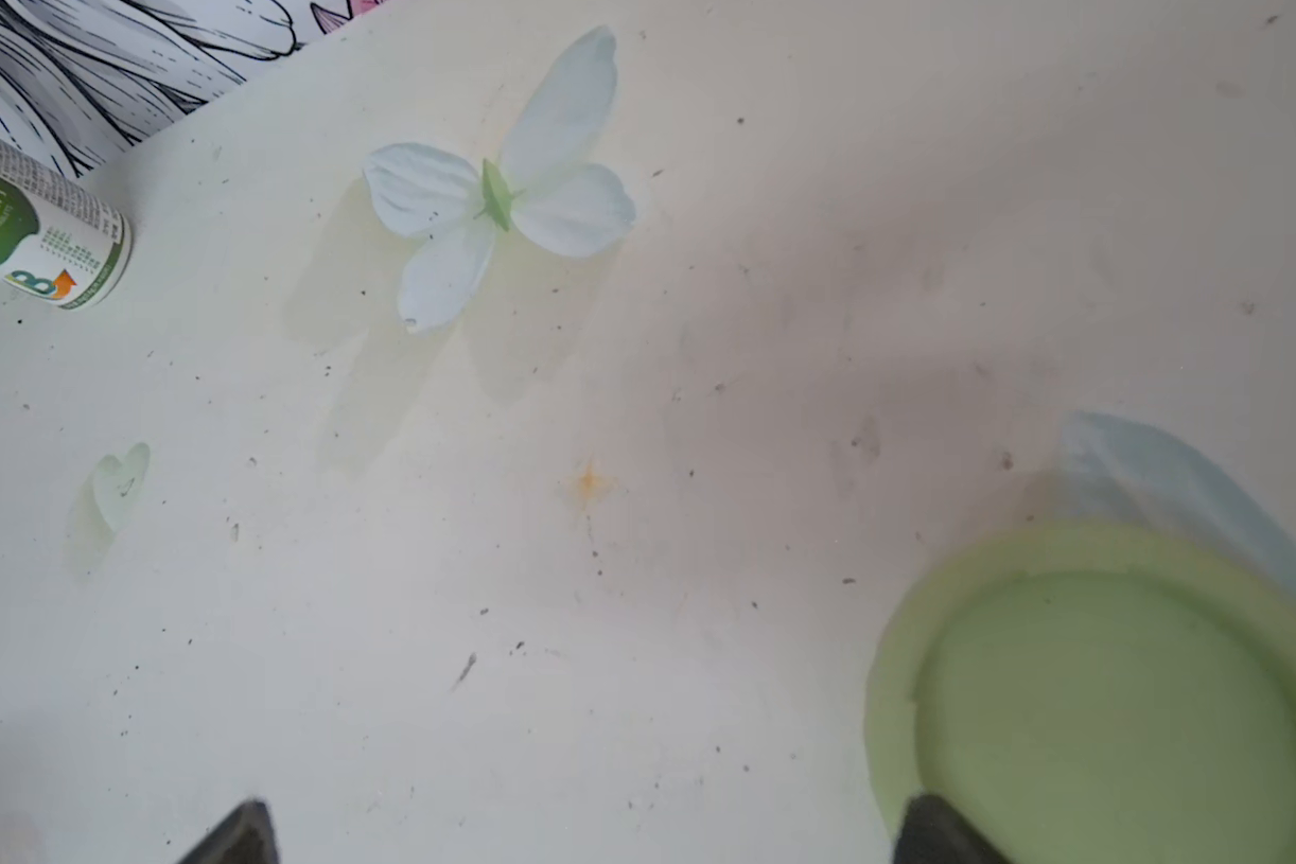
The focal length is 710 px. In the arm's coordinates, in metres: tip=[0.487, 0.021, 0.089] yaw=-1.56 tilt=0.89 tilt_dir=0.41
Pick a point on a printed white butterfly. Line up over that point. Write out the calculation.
Printed white butterfly: pixel (544, 194)
Where the gripper would land: (738, 774)
Offset right in the picture ≈ -0.055 m
Offset up in the picture ≈ 0.162 m
Picture right, in the arm's axes = (cos(yaw), sin(yaw)) = (cos(-1.56), sin(-1.56)) = (0.011, -1.000)
Picture up, in the arm's axes = (-sin(yaw), cos(yaw)) = (1.000, 0.011)
Move = offset right × picture right + offset up × picture up = -0.055 × (0.011, -1.000) + 0.162 × (1.000, 0.011) = (0.161, 0.057) m
Goal = tip + move = (0.487, 0.021) + (0.161, 0.057) = (0.648, 0.078) m
Length of the move = √(0.161² + 0.057²) = 0.171 m
Lined up before moving (within 0.02 m)? 0.171 ≥ 0.02, so no
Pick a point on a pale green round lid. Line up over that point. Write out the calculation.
Pale green round lid: pixel (1138, 716)
Where the gripper would land: (738, 774)
Offset right in the picture ≈ 0.077 m
Offset up in the picture ≈ 0.014 m
Picture right, in the arm's axes = (cos(yaw), sin(yaw)) = (cos(-1.56), sin(-1.56)) = (0.011, -1.000)
Picture up, in the arm's axes = (-sin(yaw), cos(yaw)) = (1.000, 0.011)
Move = offset right × picture right + offset up × picture up = 0.077 × (0.011, -1.000) + 0.014 × (1.000, 0.011) = (0.015, -0.077) m
Goal = tip + move = (0.487, 0.021) + (0.015, -0.077) = (0.502, -0.056) m
Length of the move = √(0.015² + (-0.077)²) = 0.078 m
Lined up before moving (within 0.02 m)? 0.078 ≥ 0.02, so no
